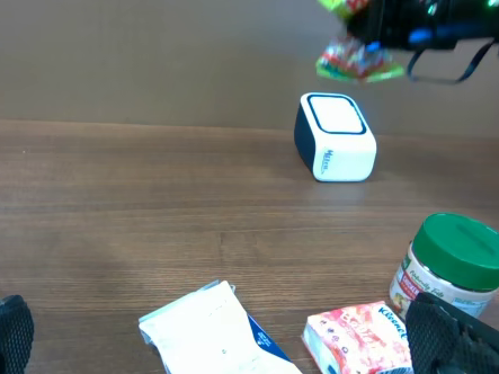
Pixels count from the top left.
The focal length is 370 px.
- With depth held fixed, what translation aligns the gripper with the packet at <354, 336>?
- The move is 3.8 inches to the right and 5.5 inches down.
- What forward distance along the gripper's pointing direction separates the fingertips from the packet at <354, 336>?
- 4.6 inches.
